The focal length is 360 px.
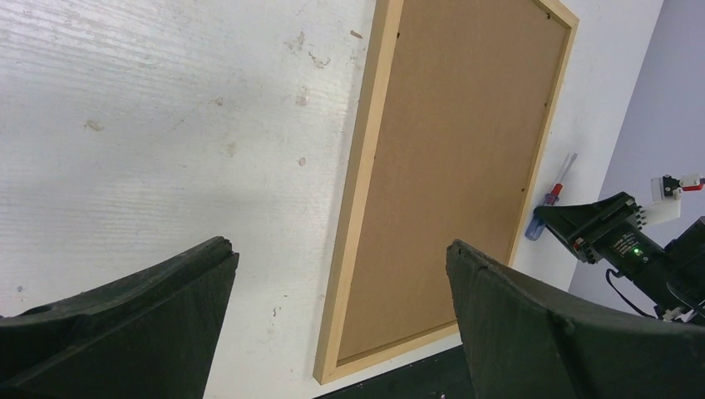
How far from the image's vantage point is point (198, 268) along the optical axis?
113 millimetres

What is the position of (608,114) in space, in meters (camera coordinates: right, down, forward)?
(0.478, -0.167, 0.660)

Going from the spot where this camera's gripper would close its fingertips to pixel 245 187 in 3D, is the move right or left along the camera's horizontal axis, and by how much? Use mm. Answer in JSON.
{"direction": "left", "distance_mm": 71}

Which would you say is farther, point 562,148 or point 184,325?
point 562,148

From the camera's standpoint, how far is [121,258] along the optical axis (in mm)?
223

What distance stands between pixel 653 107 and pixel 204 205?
0.892m

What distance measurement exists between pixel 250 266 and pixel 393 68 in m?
0.206

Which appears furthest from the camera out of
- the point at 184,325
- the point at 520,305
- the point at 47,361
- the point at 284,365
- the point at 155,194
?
the point at 284,365

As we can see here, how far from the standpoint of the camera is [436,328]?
46.9 cm

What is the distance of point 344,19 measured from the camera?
10.85 inches

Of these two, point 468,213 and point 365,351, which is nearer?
point 365,351

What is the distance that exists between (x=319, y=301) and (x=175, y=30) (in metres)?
0.244

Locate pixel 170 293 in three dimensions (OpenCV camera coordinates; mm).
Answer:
(-49, 24, 97)

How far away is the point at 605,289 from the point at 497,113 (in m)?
0.601

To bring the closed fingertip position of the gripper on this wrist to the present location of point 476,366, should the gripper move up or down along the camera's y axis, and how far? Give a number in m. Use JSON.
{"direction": "down", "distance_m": 0.034}

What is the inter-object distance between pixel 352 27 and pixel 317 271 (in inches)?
8.16

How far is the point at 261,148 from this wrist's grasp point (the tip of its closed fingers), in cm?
13.9

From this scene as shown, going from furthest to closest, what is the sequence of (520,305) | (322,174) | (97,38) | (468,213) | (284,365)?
(468,213) → (284,365) → (322,174) → (97,38) → (520,305)

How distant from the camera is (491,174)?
0.456m

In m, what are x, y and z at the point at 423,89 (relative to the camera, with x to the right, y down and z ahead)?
(0.070, -0.110, 0.344)

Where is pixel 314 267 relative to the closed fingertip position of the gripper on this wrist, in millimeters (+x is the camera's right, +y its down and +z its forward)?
(-27, 40, 174)

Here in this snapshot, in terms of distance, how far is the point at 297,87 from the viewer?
266 mm

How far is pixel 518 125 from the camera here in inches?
18.29

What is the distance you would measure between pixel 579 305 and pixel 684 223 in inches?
33.28

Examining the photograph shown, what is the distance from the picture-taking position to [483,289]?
0.106m

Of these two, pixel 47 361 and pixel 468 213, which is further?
pixel 468 213

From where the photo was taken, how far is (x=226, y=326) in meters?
0.282
